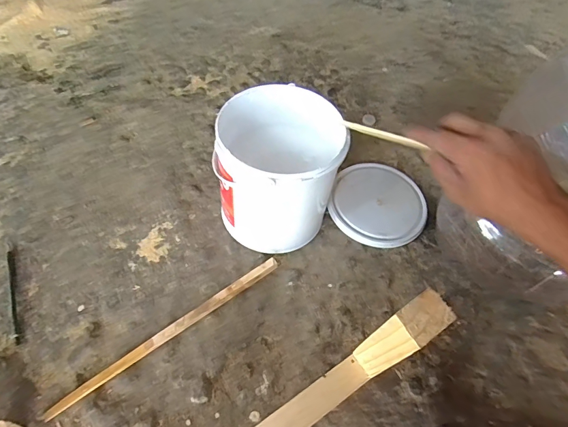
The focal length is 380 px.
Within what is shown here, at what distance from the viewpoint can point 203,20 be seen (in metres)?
0.94

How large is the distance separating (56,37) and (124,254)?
23.02 inches

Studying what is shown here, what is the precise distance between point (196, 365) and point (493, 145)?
44.3cm

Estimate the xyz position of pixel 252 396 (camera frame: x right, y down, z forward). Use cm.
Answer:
(-4.2, 24.2, 51.0)

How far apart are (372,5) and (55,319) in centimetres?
106.1

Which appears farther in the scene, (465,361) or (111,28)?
(111,28)

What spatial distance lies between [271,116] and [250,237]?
18.8cm

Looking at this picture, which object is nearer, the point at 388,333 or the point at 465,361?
the point at 388,333

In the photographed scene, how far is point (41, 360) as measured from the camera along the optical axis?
0.51 metres

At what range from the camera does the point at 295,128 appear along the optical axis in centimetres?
58.1

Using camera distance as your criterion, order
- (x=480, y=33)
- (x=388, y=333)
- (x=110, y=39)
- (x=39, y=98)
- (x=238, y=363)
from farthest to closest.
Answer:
(x=480, y=33) → (x=110, y=39) → (x=39, y=98) → (x=238, y=363) → (x=388, y=333)

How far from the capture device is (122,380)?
0.50 meters

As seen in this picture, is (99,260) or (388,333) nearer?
(388,333)

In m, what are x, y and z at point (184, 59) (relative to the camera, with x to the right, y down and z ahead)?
(-0.224, -0.347, 0.870)

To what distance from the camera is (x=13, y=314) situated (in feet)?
1.76

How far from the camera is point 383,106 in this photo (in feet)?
2.76

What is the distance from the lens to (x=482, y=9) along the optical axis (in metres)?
1.10

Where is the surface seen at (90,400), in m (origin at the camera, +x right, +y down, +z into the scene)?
(-0.245, 0.236, 0.486)

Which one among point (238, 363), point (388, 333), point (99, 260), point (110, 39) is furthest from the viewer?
point (110, 39)

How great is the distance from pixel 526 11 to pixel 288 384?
1249mm

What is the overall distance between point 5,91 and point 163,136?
345 mm

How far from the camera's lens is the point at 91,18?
90.7 cm

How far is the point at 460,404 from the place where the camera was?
519 mm
